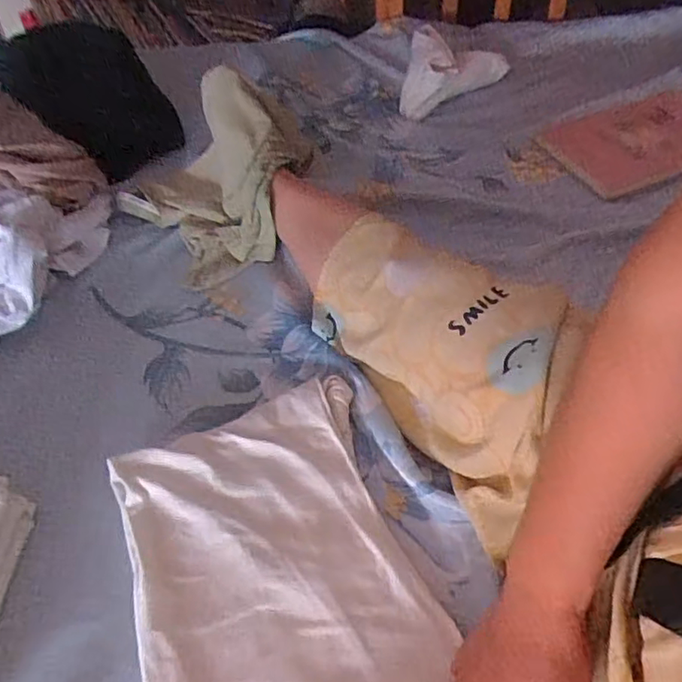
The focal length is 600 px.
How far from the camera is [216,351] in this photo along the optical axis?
2.252 ft

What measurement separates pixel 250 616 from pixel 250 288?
1.288 ft

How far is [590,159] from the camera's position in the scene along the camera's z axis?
2.831 ft

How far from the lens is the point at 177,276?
758 mm

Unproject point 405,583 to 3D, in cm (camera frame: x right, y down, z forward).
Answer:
(5.3, 19.7, 49.0)

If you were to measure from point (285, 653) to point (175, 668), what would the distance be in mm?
84

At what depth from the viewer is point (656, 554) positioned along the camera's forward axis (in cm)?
33.4

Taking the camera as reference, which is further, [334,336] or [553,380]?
[334,336]

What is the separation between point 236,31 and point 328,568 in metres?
1.571

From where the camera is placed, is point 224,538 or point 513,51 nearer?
point 224,538

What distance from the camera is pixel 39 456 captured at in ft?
1.939

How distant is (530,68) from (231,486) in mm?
884

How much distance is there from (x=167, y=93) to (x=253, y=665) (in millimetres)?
943

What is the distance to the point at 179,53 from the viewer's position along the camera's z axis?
1.058m

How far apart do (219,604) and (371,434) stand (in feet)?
0.668

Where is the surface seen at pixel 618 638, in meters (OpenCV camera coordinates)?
(0.159, 0.171, 0.348)

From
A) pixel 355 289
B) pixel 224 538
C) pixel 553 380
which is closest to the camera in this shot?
pixel 553 380

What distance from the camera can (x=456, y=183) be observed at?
0.840m

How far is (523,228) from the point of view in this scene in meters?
0.767

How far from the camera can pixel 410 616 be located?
18.62 inches

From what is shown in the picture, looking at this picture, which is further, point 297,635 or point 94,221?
point 94,221

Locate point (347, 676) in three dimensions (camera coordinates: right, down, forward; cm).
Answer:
(0.4, 25.0, 44.8)

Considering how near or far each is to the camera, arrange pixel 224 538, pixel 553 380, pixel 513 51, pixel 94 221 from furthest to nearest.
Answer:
pixel 513 51, pixel 94 221, pixel 224 538, pixel 553 380
